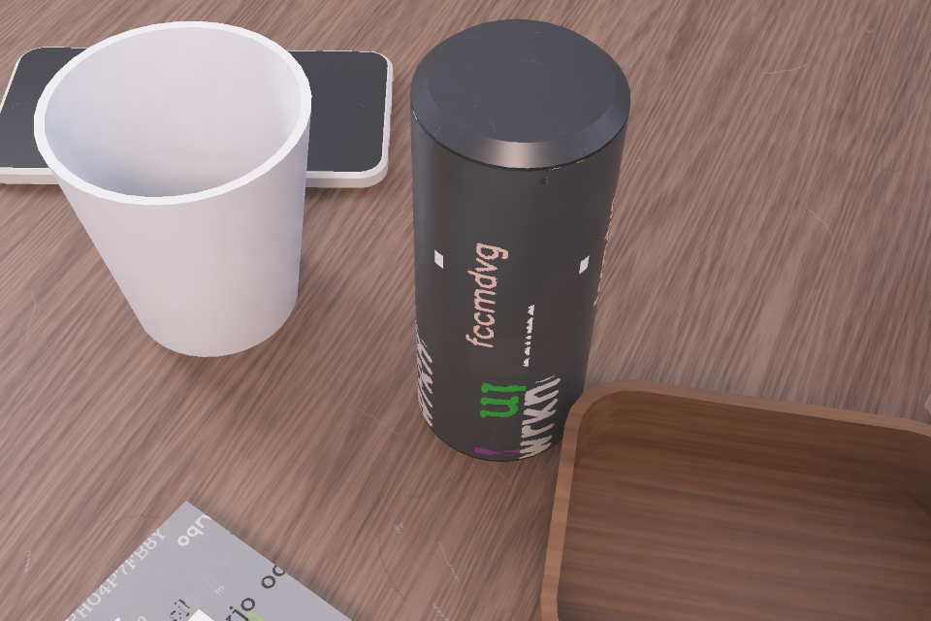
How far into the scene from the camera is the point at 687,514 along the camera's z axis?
1.160ft

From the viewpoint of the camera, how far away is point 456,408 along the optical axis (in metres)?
0.347

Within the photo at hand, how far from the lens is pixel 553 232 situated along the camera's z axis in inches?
11.16

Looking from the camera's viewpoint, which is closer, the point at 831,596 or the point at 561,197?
the point at 561,197

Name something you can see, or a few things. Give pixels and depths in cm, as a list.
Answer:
- can (510, 228): 28.1 cm

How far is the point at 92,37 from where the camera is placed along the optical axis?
49.6cm

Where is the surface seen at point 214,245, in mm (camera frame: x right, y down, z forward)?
(-73, -19, 339)

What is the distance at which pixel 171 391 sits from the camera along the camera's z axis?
0.382 m

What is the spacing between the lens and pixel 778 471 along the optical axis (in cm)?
36.4

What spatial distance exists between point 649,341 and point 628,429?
48 millimetres

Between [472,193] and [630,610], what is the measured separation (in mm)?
135

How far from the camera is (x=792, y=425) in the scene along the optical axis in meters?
0.345

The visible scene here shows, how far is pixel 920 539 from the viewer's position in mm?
350

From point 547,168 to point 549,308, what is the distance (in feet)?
0.170

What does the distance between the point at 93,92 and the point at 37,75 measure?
4.76 inches

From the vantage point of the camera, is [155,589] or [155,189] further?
[155,189]

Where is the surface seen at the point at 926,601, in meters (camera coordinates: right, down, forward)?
(0.133, 0.084, 0.337)

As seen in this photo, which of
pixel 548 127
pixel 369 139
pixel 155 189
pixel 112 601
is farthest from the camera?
pixel 369 139
